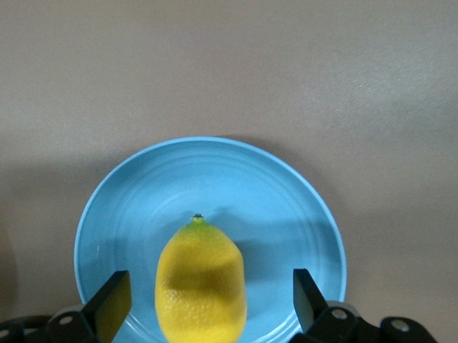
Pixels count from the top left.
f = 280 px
the blue plate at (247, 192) left-right relation to gripper: right
the lemon camera distance: 6 inches
